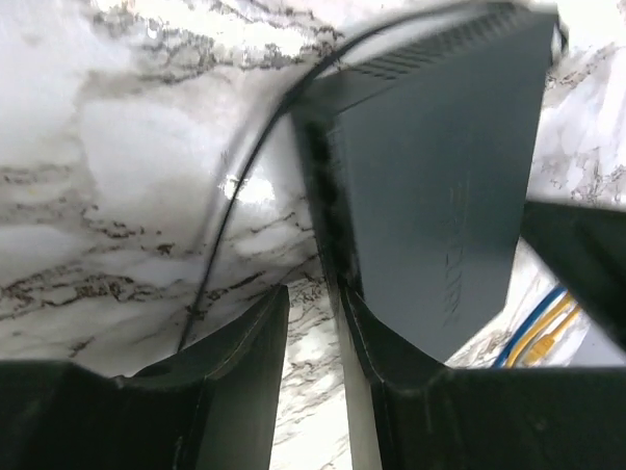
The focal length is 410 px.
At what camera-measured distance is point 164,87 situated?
0.098 meters

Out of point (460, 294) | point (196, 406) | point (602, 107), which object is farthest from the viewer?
point (602, 107)

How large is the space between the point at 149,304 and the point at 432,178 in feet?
0.317

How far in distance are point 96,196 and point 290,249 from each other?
0.066m

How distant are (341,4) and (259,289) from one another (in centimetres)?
8.7

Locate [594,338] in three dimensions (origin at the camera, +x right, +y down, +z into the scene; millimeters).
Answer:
(420, 154, 588)

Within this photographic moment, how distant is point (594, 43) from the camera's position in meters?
0.211

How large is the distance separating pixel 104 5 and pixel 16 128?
3.1 cm

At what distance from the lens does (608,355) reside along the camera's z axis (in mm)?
578

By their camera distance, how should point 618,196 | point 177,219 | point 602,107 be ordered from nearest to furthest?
point 177,219
point 602,107
point 618,196

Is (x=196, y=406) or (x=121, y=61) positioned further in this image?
(x=121, y=61)

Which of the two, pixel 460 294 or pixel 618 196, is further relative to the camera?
pixel 618 196

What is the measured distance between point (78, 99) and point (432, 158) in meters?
0.097

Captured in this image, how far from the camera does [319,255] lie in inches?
6.11

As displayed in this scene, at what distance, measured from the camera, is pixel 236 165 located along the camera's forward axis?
0.389ft

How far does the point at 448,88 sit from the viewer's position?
0.393ft

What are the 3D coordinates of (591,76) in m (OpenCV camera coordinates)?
(0.158, -0.090, 0.227)

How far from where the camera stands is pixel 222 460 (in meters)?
0.078

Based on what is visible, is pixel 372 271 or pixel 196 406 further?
pixel 372 271

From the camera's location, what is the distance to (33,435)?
0.033m

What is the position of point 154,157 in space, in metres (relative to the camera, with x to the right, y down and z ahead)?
(-0.040, -0.020, 0.104)

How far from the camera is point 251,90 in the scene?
0.111m

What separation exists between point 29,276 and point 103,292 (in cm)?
1.8
